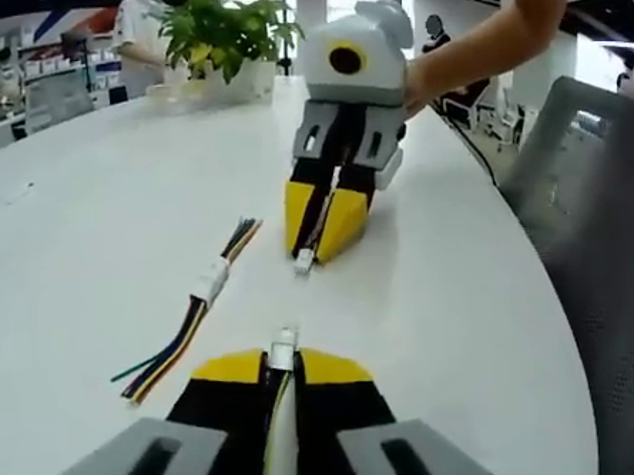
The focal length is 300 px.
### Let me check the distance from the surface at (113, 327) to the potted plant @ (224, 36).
about 69.1 centimeters

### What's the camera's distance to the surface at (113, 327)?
about 13.2 centimeters

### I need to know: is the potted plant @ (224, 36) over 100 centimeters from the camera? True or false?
false

